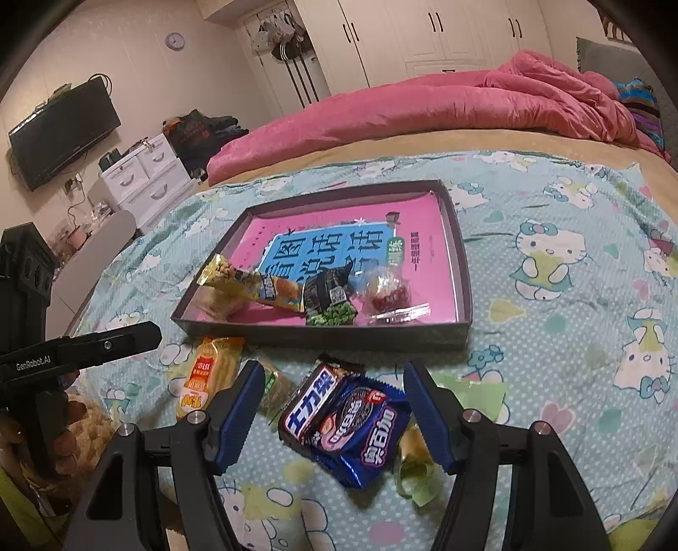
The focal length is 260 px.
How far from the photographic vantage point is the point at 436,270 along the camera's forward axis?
0.236 m

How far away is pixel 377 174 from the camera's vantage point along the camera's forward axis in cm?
42.0

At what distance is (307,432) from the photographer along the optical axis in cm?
15.9

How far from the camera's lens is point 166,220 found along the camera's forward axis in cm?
52.8

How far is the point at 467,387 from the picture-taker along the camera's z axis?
0.520 ft

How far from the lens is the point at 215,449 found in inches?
2.51

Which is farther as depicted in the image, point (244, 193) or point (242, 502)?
point (244, 193)

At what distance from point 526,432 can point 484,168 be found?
41.3cm

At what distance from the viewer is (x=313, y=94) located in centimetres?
254.5

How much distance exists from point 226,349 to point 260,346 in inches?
1.36

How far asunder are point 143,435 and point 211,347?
172 mm

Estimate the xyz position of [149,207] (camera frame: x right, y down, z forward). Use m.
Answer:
(-1.087, -0.519, 1.161)

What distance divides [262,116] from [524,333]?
3482 millimetres

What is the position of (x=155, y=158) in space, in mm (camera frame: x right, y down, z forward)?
(-1113, -851, 1143)

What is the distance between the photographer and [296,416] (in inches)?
6.57

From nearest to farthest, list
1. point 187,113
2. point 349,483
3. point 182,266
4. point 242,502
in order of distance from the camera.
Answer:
1. point 349,483
2. point 242,502
3. point 182,266
4. point 187,113

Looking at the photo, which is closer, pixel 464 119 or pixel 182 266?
pixel 182 266

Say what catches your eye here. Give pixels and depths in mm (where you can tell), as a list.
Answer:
- Hello Kitty sheet (572, 297)
- wall TV (64, 132)
- dark shallow tray (322, 335): 203 mm
- blue Oreo pack (365, 432): 131 mm
- orange cake pack (204, 373): 210 mm
- pink quilt (424, 102): 504 mm
